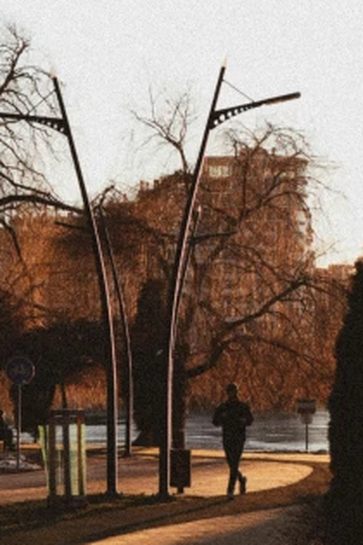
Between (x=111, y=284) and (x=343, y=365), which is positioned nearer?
(x=343, y=365)

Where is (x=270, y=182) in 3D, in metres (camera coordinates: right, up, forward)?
(2.33, 2.36, 48.23)

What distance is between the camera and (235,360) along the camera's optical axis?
158ft

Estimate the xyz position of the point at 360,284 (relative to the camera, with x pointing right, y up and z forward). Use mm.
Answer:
(1125, -75, 11619)

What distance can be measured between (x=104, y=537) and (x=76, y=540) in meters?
0.64

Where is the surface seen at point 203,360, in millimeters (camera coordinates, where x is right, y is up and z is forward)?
(587, -2404, 50307)

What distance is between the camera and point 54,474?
25.9 metres

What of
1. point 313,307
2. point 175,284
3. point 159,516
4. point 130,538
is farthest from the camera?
point 313,307

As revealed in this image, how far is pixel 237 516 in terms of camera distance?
24.6 meters

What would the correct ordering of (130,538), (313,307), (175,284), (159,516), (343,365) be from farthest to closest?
(313,307) → (175,284) → (159,516) → (130,538) → (343,365)

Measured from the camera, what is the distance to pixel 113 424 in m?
28.4

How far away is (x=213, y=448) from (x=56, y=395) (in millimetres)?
7273

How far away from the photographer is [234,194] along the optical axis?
4911 cm

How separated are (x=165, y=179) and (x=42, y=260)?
3996mm

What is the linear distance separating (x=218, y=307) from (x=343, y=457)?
125ft

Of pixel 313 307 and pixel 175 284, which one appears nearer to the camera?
pixel 175 284

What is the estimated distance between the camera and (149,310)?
52.7m

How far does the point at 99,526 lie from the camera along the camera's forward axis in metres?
22.8

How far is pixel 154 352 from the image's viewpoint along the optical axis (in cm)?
5326

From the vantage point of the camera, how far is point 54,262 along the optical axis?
164 feet

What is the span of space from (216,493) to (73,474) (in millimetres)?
5292

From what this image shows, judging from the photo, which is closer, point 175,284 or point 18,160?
point 175,284

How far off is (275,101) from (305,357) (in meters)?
19.2
